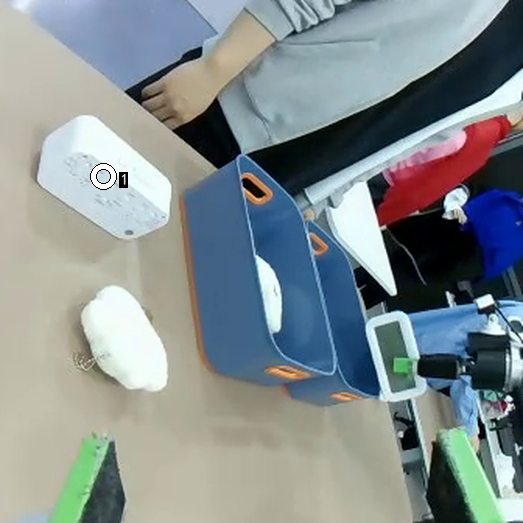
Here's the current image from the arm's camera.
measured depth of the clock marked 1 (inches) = 19
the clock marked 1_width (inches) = 3
